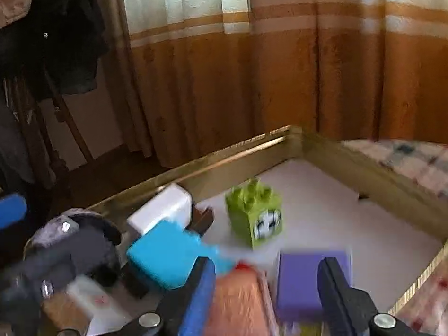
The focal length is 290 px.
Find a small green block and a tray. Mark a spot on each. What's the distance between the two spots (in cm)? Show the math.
Small green block: pixel (254, 206), depth ≈ 21.2 cm
Tray: pixel (341, 199), depth ≈ 26.4 cm
Difference across the image ≈ 7.8 cm
Depth difference = 26.4 − 21.2 = 5.2 cm
Total distance = √(difference across the image² + depth difference²) = √(7.8² + 5.2²) = 9.4 cm
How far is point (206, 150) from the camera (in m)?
1.145
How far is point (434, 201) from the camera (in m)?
0.198
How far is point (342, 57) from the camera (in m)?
0.634
